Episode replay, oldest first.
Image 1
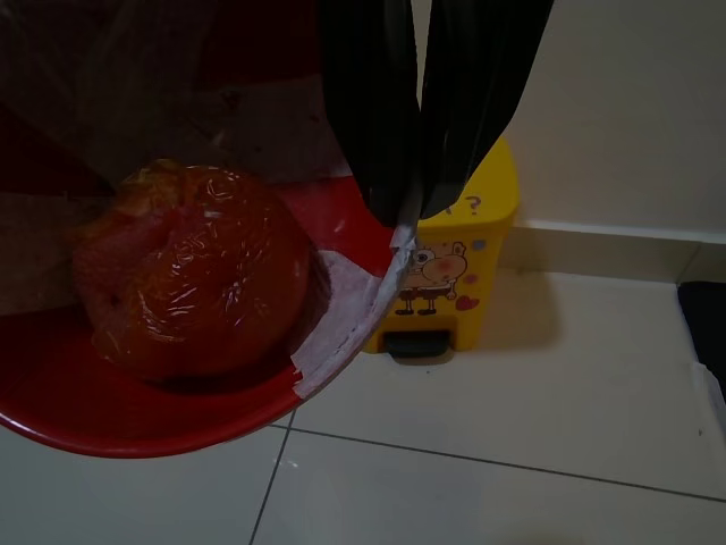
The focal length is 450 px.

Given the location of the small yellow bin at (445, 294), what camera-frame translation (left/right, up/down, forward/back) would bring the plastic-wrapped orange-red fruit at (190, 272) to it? 14.2 cm right; 1.9 cm down; 40.1 cm forward
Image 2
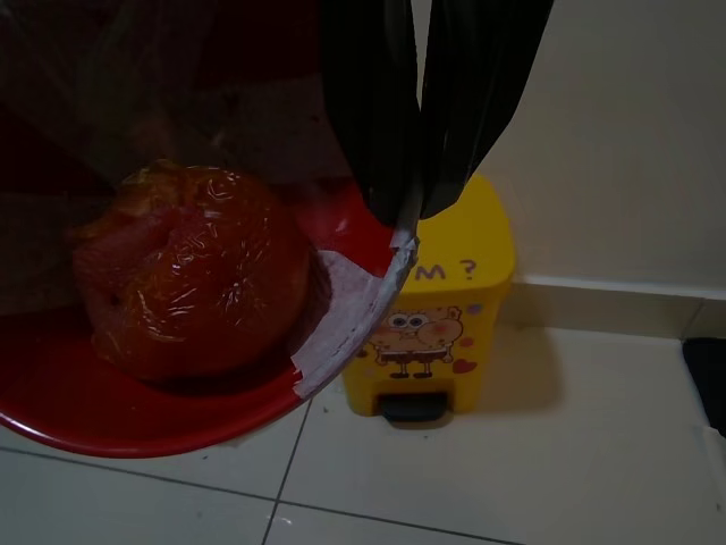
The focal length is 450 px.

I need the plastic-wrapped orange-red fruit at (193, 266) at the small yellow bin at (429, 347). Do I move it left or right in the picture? right
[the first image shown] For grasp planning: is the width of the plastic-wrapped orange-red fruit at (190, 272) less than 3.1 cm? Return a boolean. false
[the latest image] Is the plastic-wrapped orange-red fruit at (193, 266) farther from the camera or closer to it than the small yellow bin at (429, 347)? closer
